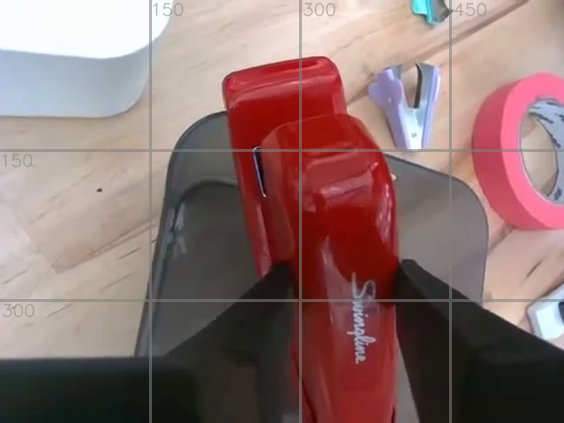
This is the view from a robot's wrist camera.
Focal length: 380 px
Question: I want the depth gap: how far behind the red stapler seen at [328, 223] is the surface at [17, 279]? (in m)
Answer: 0.084 meters.

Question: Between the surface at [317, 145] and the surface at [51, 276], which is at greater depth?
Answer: The surface at [51, 276].

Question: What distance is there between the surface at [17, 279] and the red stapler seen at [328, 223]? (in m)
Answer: 0.156 meters.

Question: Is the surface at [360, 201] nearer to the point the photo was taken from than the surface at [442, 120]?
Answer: Yes.

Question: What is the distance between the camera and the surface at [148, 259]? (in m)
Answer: 0.194 meters.

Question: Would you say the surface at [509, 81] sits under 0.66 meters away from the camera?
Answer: Yes.

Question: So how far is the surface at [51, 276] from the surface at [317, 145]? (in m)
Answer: 0.149 meters.

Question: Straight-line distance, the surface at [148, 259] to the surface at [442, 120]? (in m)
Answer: 0.215 meters.

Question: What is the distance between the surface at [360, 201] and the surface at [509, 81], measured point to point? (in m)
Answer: 0.279 meters.

